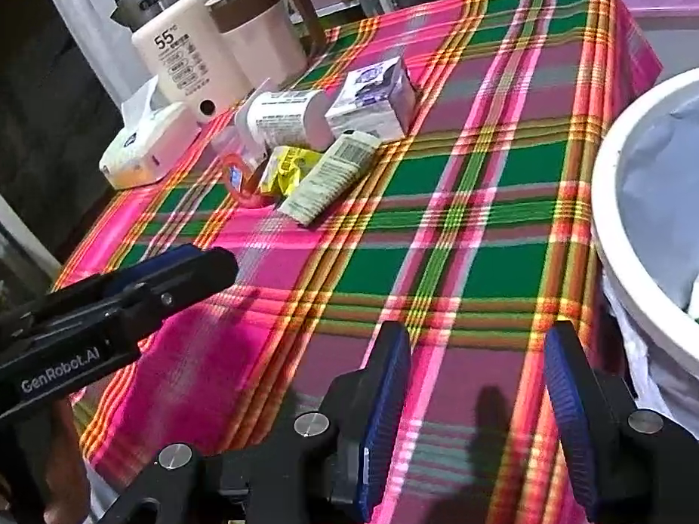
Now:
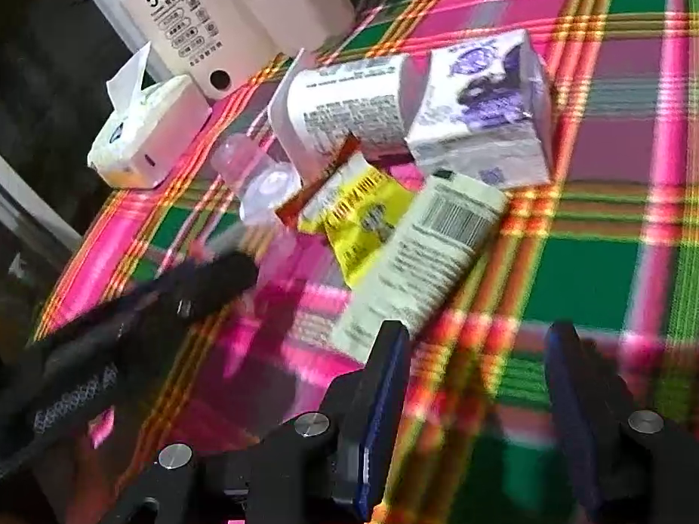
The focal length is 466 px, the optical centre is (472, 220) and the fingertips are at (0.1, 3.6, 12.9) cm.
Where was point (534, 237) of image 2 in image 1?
[395, 161]
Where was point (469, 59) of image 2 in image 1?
[366, 74]
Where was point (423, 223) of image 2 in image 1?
[335, 154]
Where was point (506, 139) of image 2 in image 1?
[377, 111]
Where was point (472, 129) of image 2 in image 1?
[358, 106]
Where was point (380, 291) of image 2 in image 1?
[308, 186]
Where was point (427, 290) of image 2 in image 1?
[333, 184]
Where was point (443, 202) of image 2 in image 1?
[346, 144]
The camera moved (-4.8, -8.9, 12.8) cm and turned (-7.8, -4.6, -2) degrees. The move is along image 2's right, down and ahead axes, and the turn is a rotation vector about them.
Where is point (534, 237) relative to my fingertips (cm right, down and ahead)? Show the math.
Same point in image 1: (395, 161)
Lens distortion: small
With the camera's turn undone = (395, 161) rotated by (7.8, 4.6, 2) degrees = (435, 94)
Disparity in y = 94 - 237 = -143 px
Pixels from centre = 94 - 220 = -126 px
Depth = (focal length * move down - pixels from centre * move ahead) / disparity = (466 * (-8.9) - (-126) * 12.8) / (-143) = (-4147.4 - (-1612.8)) / (-143) = -2534.6 / (-143) = 17.7 cm
Right of the camera = (x - centre x) * depth / focal length = (534 - 472) * 17.7 / 466 = 2.4 cm
Down from the camera = (y - centre y) * depth / focal length = (237 - 220) * 17.7 / 466 = 0.6 cm
Offset = (right, down, depth) - fingertips = (2.4, 0.6, 17.7) - (0.1, 3.6, 12.9) = (2.3, -3.0, 4.8) cm
Between the fingers? no
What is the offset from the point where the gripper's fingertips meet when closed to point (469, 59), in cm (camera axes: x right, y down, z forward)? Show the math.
Same point in image 1: (366, 74)
Lens distortion: too large to triangulate
Depth by eye ~ 20.3 cm
Right of the camera ~ -0.1 cm
Down from the camera ~ -7.3 cm
Offset = (right, down, depth) - fingertips = (-0.1, -7.3, 20.3) - (0.1, 3.6, 12.9) = (-0.2, -10.9, 7.4) cm
Between the fingers? no
